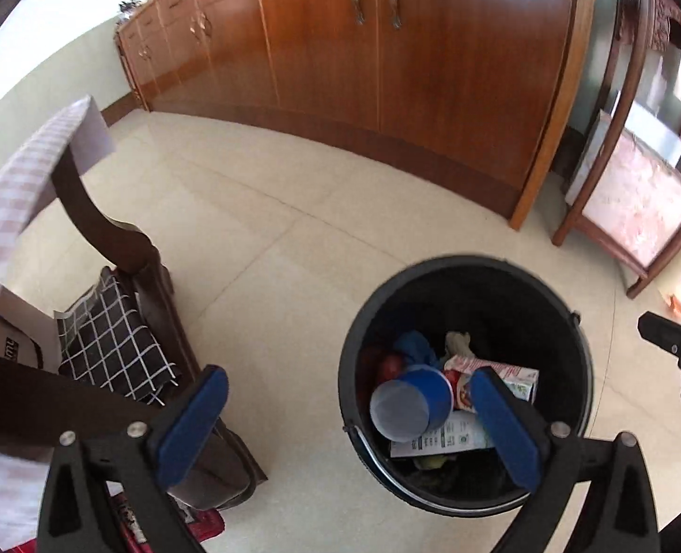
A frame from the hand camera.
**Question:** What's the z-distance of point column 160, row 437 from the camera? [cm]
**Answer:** 6.0 cm.

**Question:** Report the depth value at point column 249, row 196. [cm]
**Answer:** 73.6 cm.

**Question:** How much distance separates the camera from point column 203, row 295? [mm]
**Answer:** 565 mm.

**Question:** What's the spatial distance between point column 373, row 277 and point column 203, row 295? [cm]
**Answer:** 35.6 cm.

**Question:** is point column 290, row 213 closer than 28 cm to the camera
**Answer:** No.

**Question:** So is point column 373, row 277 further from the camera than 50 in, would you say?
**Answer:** No.

